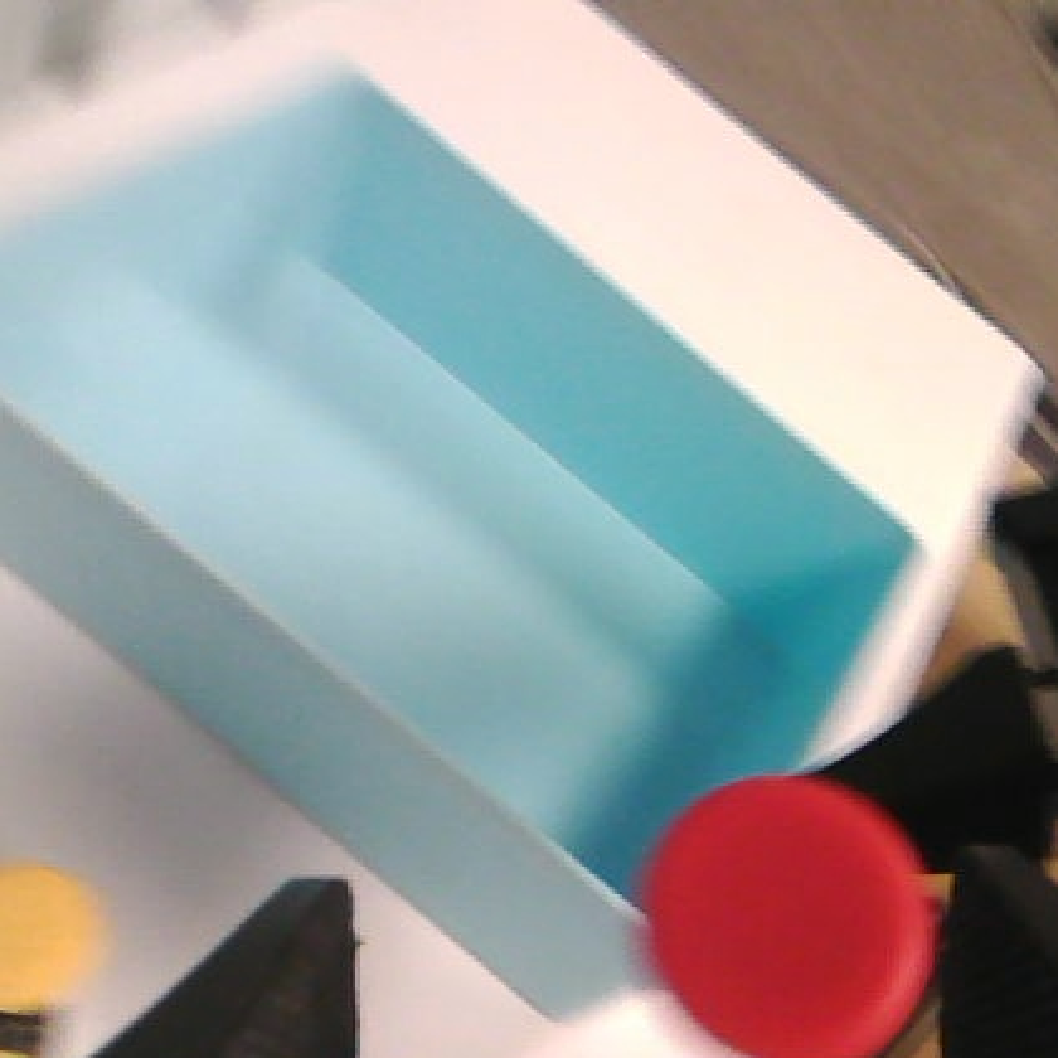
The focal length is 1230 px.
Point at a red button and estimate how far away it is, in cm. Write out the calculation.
Pixel: (792, 920)
Edge pixels: (686, 812), (900, 1026)
Apparent span = sqrt((900 - 686)^2 + (1026 - 812)^2) = 303 px
Physical span ≈ 4.0 cm
Distance = focal length * physical span / apparent span = 1230 * 4.0 / 303 = 16.2 cm
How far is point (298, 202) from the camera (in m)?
0.566
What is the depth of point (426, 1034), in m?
0.423
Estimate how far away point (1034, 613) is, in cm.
22.5
